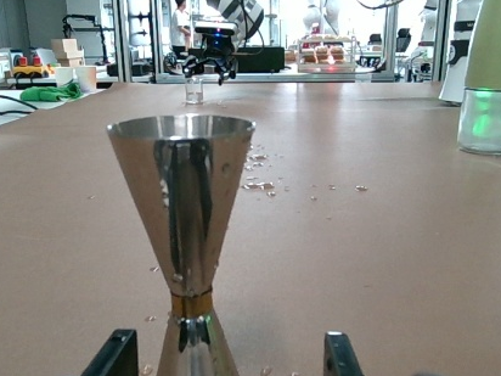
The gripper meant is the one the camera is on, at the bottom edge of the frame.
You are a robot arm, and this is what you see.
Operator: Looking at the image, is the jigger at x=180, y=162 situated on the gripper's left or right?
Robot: Confirmed: left.
